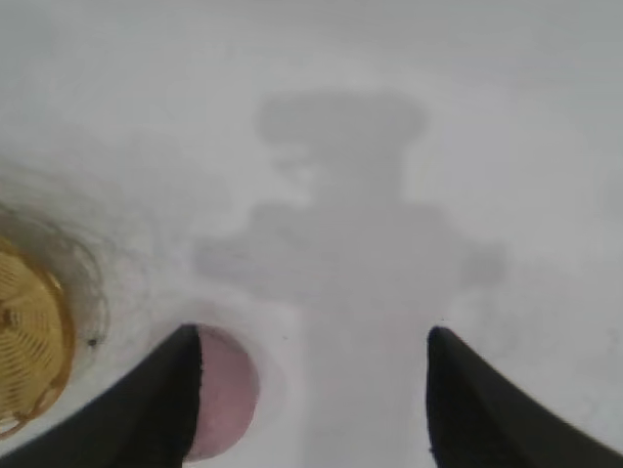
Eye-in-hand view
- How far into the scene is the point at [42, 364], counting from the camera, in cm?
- 28.6 centimetres.
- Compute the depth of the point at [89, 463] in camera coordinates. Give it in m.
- About 0.070 metres.
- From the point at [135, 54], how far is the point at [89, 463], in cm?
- Just about 26.2 centimetres.
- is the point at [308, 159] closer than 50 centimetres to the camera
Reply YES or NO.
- YES
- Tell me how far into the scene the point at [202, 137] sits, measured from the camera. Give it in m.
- Roughly 0.291 metres.
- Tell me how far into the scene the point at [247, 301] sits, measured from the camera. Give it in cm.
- Close to 29.7 centimetres.
